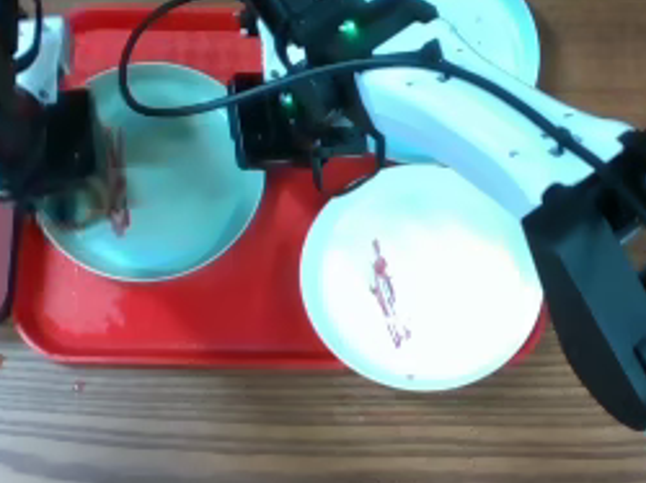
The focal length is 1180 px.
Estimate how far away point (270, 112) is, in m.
0.84
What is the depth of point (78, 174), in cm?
81.3
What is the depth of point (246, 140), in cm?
83.6
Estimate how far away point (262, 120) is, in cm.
84.5
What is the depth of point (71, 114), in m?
0.82
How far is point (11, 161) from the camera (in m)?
0.78
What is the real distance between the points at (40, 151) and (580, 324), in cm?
41.0
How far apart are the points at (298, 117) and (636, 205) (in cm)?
30.4
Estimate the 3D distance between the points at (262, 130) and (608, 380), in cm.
36.7
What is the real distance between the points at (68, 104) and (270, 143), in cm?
14.3
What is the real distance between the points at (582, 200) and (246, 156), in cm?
35.4
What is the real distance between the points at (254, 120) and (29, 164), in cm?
15.9
